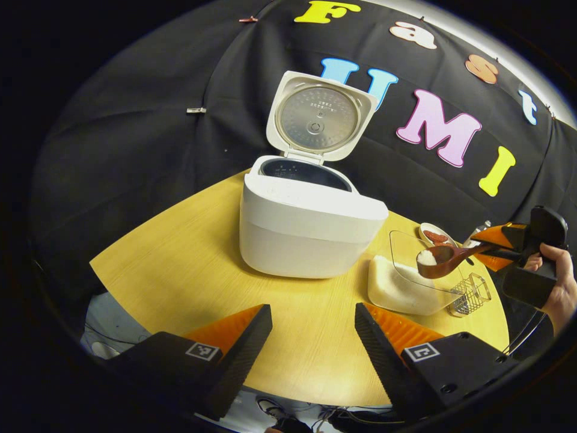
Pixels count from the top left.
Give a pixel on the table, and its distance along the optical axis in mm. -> [178, 270], 297 mm
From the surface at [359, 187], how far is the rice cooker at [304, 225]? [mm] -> 626 mm
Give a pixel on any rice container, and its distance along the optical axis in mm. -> [400, 287], 319 mm
